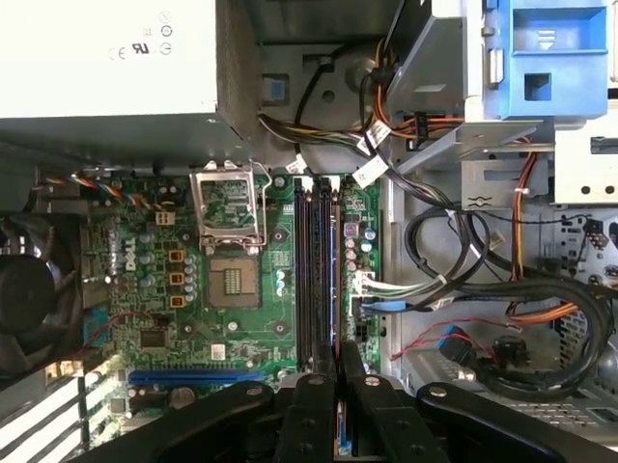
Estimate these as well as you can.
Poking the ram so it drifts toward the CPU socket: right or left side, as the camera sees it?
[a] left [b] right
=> b
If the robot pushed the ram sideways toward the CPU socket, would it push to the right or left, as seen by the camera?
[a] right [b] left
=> b
